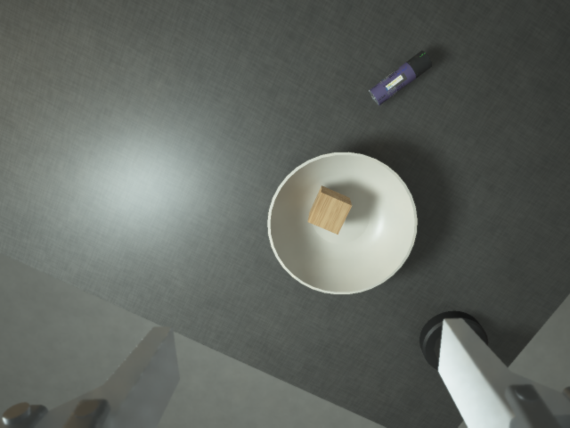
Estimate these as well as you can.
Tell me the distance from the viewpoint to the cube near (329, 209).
Around 39.6 centimeters
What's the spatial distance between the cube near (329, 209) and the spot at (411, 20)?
Around 22.8 centimeters
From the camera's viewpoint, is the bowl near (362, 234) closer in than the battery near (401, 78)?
No
